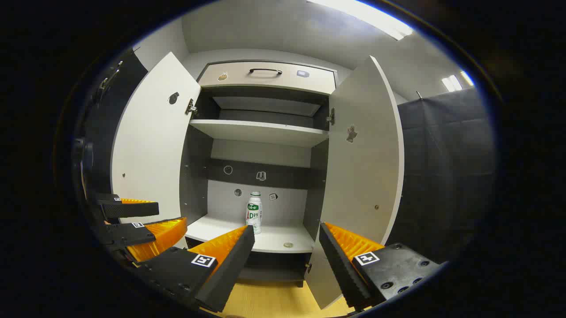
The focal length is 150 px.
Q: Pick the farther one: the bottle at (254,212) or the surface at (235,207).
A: The more distant is the surface at (235,207).
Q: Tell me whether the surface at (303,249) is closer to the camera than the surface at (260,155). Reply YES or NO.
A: YES
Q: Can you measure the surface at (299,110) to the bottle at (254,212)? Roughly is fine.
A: Estimated: 54 cm.
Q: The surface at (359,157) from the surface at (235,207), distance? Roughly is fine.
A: 60 cm
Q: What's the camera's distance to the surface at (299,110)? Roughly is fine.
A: Approximately 61 cm.
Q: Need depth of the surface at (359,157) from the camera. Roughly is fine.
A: 25 cm, roughly.
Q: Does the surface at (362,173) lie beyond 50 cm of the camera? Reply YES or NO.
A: NO
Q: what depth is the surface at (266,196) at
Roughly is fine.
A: I'd estimate 64 cm.
